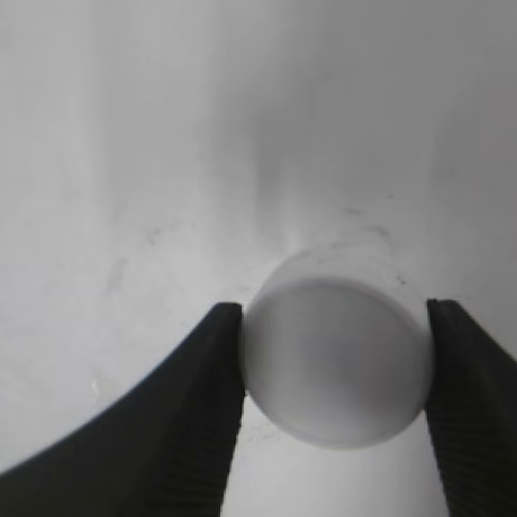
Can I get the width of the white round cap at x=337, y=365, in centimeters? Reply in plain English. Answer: The real width of the white round cap at x=337, y=365 is roughly 3.7 cm.
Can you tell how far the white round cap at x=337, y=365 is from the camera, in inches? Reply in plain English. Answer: The camera is separated from the white round cap at x=337, y=365 by 4.1 in.
